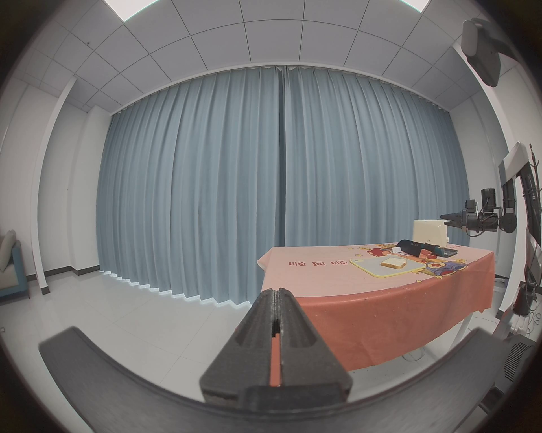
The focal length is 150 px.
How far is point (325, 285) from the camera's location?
0.347 metres

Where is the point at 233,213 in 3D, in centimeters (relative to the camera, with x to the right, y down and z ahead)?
(-36.1, -2.2, 136.6)

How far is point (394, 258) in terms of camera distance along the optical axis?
0.461 metres

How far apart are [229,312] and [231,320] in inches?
4.84

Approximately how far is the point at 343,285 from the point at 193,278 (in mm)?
1567

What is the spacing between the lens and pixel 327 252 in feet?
2.273

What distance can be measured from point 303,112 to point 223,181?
43.36 inches

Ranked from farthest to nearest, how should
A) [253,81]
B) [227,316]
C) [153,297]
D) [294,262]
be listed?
[253,81] > [153,297] > [227,316] > [294,262]

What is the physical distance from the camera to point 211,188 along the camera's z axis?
1.391 m

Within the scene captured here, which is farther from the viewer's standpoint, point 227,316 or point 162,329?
point 227,316

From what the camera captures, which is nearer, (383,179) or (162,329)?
(162,329)

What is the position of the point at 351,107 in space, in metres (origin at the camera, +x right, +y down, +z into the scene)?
(0.923, -1.261, 1.322)

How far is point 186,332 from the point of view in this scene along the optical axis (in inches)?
34.66

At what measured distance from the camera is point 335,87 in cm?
132.0

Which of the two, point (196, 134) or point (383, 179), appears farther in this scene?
point (196, 134)

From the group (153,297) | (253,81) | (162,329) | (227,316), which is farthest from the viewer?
(253,81)

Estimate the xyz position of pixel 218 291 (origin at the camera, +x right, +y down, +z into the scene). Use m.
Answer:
(-0.540, 0.780, 1.368)

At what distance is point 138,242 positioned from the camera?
4.692 feet

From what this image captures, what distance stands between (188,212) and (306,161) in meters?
1.285

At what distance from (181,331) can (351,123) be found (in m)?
2.581

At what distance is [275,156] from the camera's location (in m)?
1.326

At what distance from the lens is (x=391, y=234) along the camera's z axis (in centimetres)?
130.4

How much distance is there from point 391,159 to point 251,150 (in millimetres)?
1521
